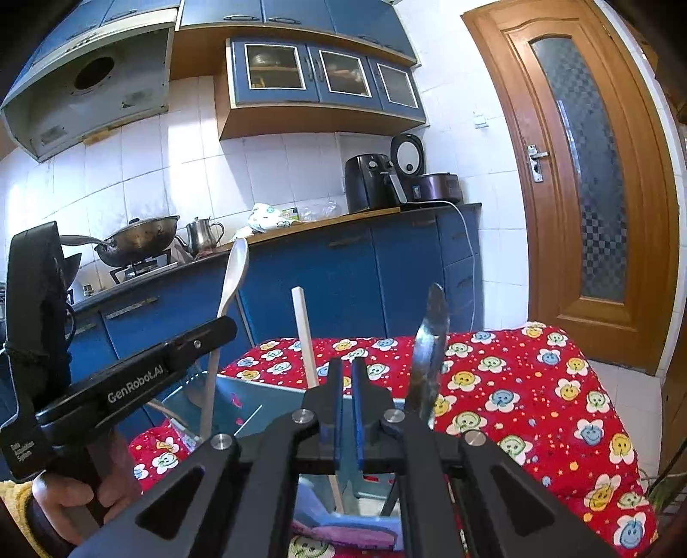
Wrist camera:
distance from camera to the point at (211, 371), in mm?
162 millimeters.
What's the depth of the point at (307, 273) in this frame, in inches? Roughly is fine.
29 inches.
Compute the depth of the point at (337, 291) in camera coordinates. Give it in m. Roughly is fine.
0.82 meters.
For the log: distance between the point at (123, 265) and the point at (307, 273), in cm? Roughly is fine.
62 centimeters.
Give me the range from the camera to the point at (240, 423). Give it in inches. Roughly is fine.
8 inches.
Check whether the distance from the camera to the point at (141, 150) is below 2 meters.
Yep.
